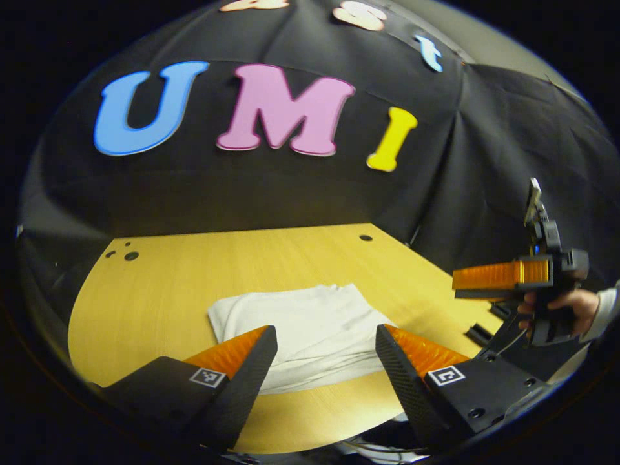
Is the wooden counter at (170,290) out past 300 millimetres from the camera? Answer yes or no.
Yes
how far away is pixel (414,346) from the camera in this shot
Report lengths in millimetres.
It's about 93 millimetres away.
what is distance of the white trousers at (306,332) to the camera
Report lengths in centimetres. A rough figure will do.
The white trousers at (306,332) sits about 33 centimetres away.
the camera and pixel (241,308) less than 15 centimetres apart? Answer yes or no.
No
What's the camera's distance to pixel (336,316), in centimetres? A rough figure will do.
Depth: 38 centimetres.
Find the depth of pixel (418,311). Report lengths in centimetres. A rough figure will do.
About 42 centimetres from the camera.
